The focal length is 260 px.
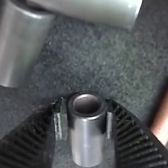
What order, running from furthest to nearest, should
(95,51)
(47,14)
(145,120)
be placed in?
(145,120)
(95,51)
(47,14)

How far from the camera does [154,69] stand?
11.8cm

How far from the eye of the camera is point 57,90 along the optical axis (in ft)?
0.430

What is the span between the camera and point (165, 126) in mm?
132

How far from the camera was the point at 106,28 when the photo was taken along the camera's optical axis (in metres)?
0.108

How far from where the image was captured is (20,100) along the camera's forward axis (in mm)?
137

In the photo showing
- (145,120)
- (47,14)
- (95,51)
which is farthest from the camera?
(145,120)

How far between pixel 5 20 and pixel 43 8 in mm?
16

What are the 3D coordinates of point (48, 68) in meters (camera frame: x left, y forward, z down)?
(0.017, 0.123, -0.007)

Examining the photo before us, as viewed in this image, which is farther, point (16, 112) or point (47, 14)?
point (16, 112)

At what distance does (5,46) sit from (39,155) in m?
0.044

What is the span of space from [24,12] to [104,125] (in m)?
0.064

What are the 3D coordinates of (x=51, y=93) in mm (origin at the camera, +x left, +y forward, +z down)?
(17, 133, 5)

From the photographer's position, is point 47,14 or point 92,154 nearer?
point 47,14

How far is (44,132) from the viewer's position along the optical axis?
0.348 ft

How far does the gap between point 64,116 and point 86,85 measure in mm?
20

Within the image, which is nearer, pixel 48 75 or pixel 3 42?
pixel 3 42

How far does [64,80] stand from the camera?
12.7 centimetres

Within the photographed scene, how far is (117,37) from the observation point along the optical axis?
11.0 cm

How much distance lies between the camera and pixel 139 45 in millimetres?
111

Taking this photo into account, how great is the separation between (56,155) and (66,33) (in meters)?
0.086

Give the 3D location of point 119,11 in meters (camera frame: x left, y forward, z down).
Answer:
(-0.012, 0.085, -0.024)
